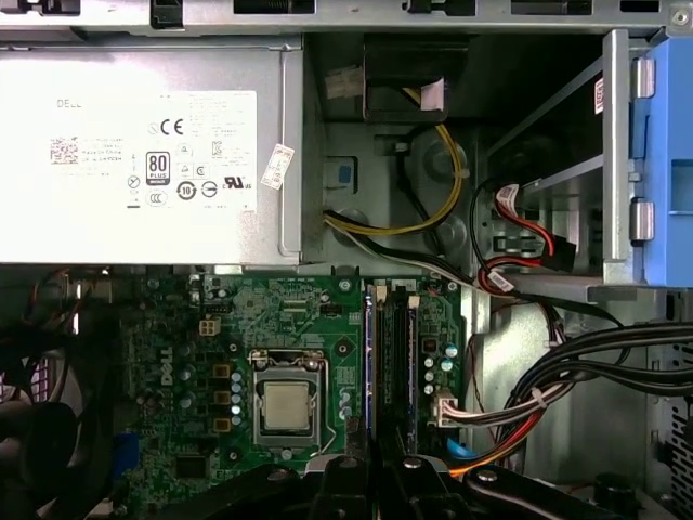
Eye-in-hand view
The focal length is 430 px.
Operator: What is the depth value of the point at (178, 164)? Reply in plain English.
Robot: I'd estimate 6.0 inches.
Operator: camera distance: the point at (18, 358) less than the point at (614, 496)? Reply YES or NO.
Robot: YES
Operator: what depth is the point at (24, 356) at
Reply in plain English.
Robot: That's 7.4 inches.
Operator: please estimate depth for the point at (631, 62)
Reply in plain English.
Robot: It's 5.7 inches away.
Operator: Who is nearer to the camera, the point at (69, 55) or the point at (588, 219)? Reply in plain English.
Robot: The closer one is the point at (69, 55).
Operator: how far away is the point at (178, 164) from the point at (631, 62)
Reply in plain English.
Robot: I'd say 6.3 inches.
